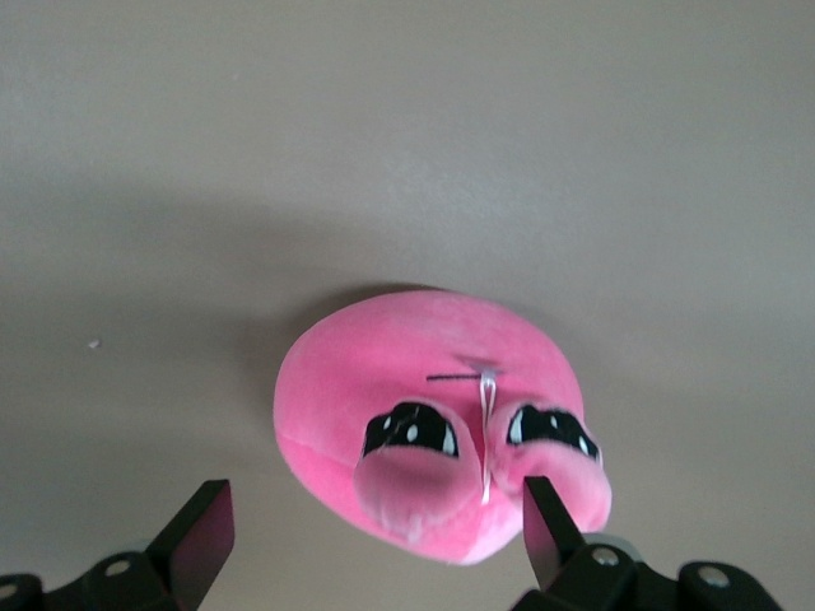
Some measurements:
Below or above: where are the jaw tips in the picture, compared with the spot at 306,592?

In the picture, the jaw tips are above the spot at 306,592.

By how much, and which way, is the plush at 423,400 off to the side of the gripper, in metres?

About 0.017m to the right.

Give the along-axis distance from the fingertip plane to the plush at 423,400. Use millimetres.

Looks like 55mm.

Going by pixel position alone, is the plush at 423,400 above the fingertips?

Yes.

